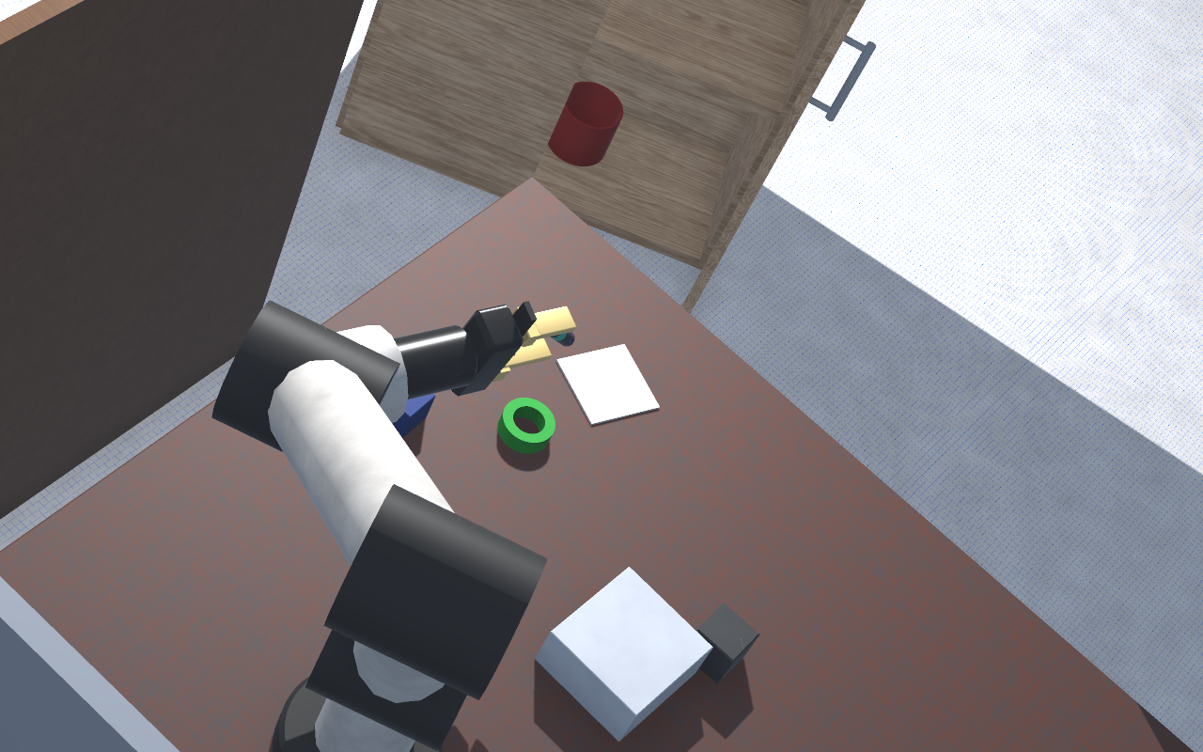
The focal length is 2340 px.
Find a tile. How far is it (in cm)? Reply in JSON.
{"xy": [607, 383], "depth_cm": 230.8}
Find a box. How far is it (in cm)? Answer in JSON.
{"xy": [623, 653], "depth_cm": 206.8}
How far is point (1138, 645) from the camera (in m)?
3.127
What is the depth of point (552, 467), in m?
2.229
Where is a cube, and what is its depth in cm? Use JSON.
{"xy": [726, 642], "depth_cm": 211.8}
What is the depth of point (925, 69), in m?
3.689
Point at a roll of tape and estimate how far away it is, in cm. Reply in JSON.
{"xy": [521, 437], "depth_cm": 221.4}
